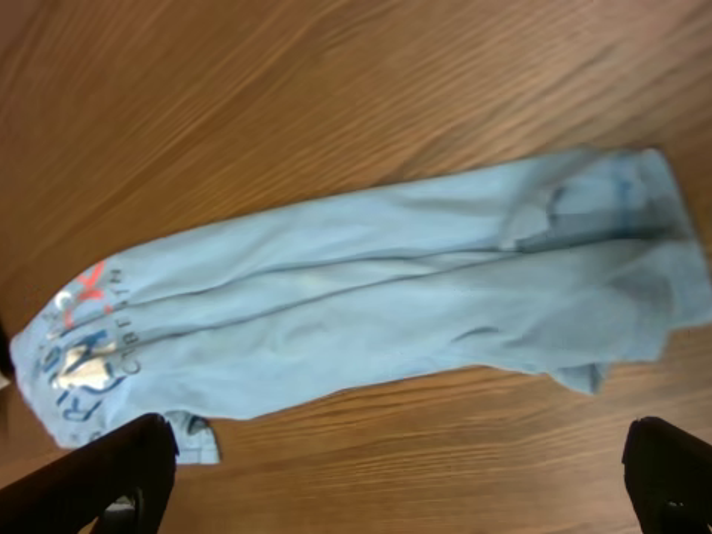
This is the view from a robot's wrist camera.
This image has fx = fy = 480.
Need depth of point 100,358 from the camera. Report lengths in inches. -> 18.7 inches
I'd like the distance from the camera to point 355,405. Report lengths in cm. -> 38.8 centimetres
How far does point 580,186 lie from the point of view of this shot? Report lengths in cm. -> 26.2 centimetres
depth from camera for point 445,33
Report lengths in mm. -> 276 millimetres
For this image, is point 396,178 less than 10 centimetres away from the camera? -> nope
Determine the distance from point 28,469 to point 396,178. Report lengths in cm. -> 69.7 centimetres
